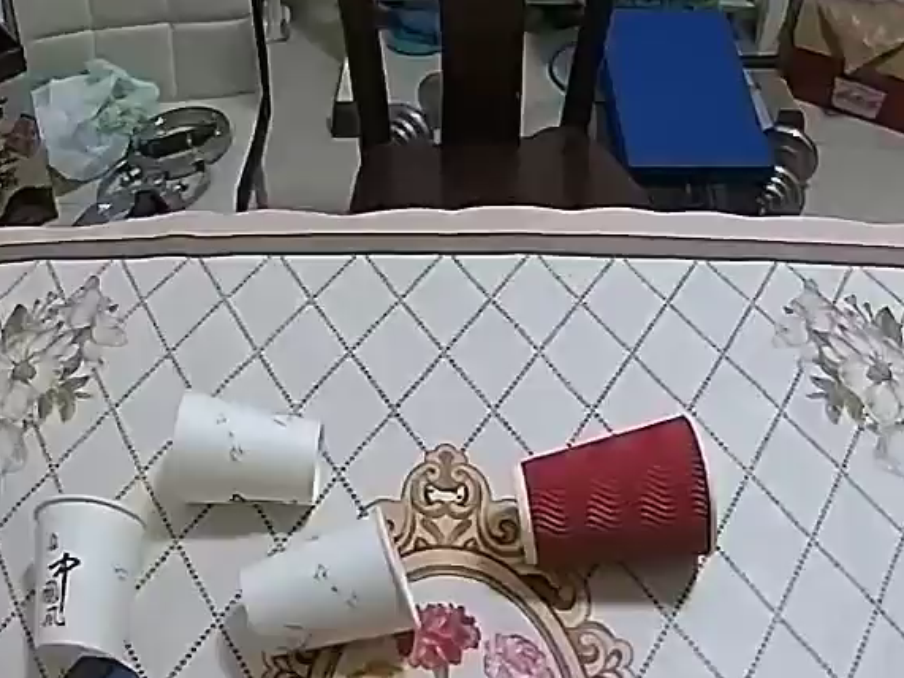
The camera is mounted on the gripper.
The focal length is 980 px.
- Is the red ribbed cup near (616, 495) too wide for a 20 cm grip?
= no
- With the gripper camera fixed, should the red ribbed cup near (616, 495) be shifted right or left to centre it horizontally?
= left
